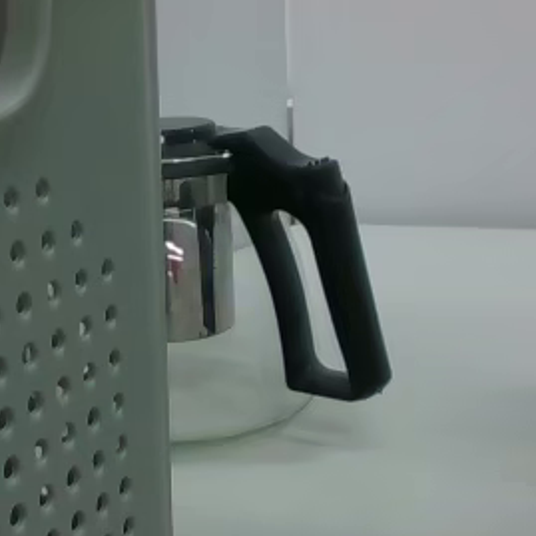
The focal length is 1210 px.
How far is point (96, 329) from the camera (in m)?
0.259
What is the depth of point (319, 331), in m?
0.523
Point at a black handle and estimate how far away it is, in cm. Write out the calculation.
Position in the image: (275, 180)
Edge pixels: (268, 128), (353, 398)
Size in the image = √((353 − 268)² + (398 − 128)²) = 283 px
Actual size ≈ 10.7 cm
Distance = focal length × actual size / size in the image = 1210 × 10.7 / 283 = 45.7 cm
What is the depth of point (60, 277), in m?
0.245
